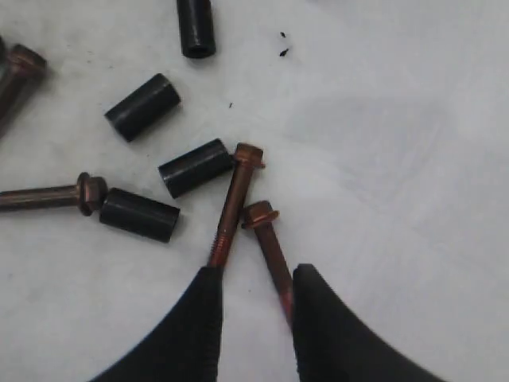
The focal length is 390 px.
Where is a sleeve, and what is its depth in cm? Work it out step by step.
Pixel: (195, 167)
Endpoints: (164, 184), (227, 152)
Size in pixels = sqrt((227 - 164)**2 + (184 - 152)**2) = 71 px
True size ~ 3.4 cm
Depth = focal length * true size / size in pixels = 390 * 3.4 / 71 = 18.7 cm
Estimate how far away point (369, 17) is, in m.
0.229
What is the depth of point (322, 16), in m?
0.224
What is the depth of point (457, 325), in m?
0.225
